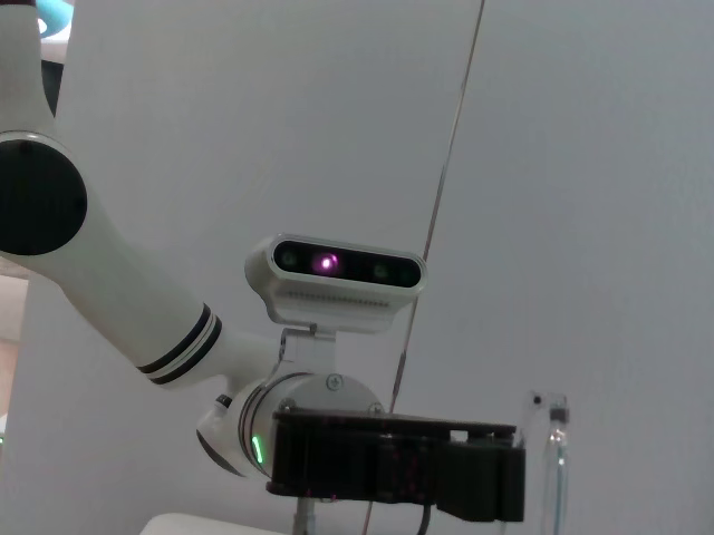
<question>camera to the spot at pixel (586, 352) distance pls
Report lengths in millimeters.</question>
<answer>702 millimeters.</answer>
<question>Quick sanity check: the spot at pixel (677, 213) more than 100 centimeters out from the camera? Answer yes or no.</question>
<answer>No.</answer>
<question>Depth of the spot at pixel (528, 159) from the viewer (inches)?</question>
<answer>27.0 inches.</answer>
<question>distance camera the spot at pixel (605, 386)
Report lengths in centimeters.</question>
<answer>70.5 centimeters.</answer>
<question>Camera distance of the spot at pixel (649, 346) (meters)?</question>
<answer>0.702 meters.</answer>
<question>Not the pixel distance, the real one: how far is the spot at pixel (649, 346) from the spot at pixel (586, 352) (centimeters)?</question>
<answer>6.5 centimeters.</answer>
